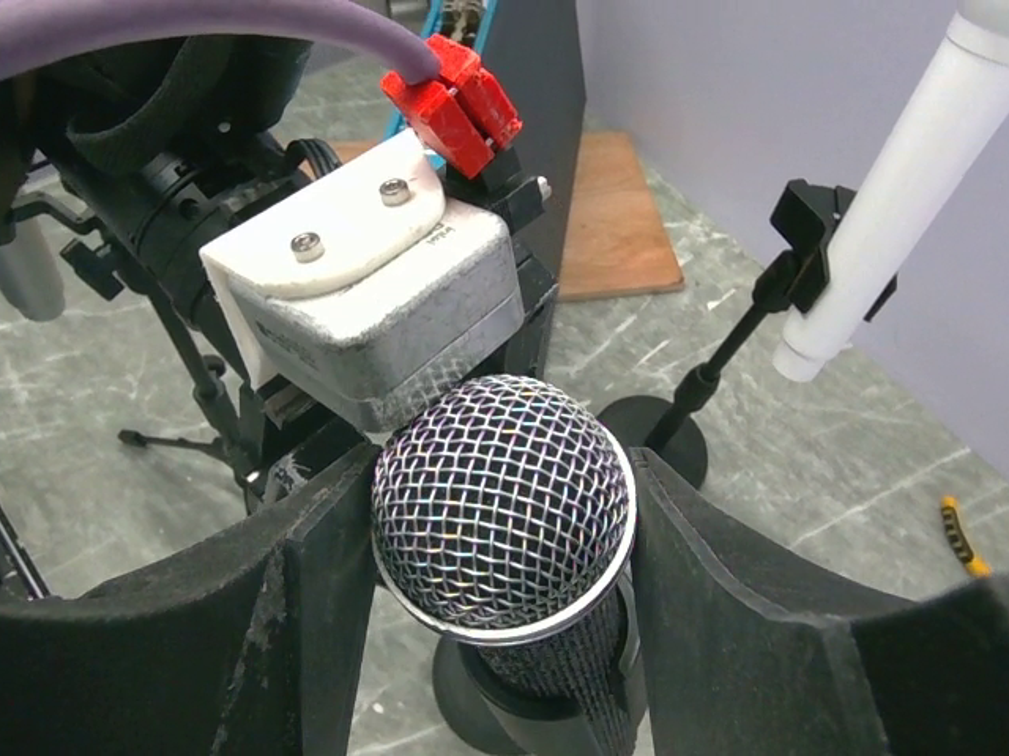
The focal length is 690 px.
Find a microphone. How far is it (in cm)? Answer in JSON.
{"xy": [502, 496], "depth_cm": 12.0}
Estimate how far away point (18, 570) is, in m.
0.496
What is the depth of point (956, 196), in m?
0.568
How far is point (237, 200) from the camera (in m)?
0.191
